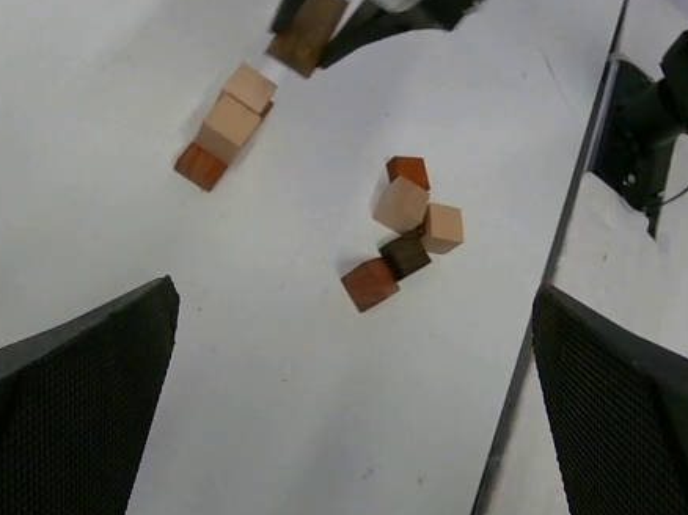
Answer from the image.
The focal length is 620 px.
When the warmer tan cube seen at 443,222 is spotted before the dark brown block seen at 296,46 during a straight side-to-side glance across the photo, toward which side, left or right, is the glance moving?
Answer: left
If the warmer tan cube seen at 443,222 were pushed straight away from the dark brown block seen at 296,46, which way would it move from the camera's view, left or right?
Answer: right
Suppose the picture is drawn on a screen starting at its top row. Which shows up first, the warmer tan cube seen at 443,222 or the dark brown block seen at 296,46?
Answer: the dark brown block
